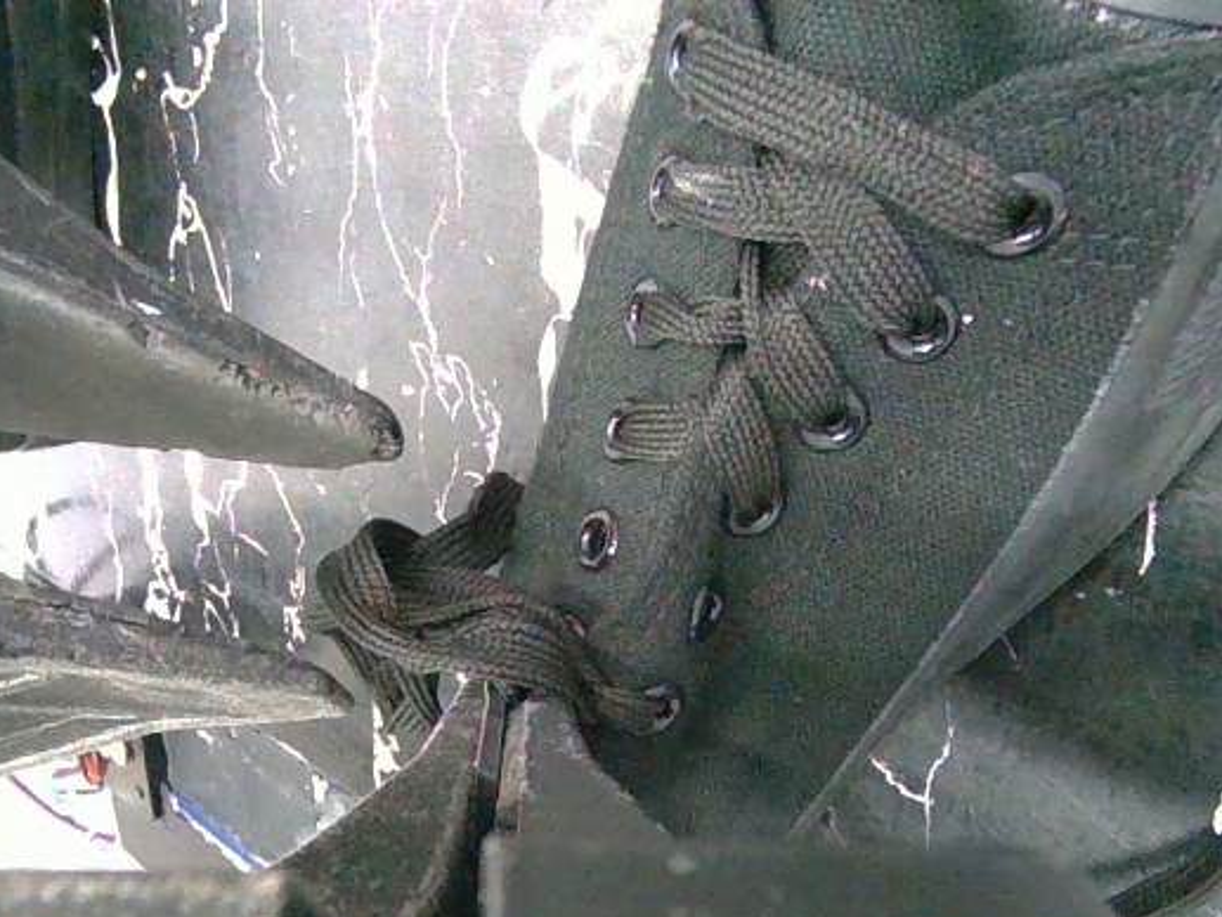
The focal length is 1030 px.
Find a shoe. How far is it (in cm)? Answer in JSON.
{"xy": [977, 213], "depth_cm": 11.2}
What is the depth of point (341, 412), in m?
0.143
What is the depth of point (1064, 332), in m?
0.118
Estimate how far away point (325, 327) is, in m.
0.270
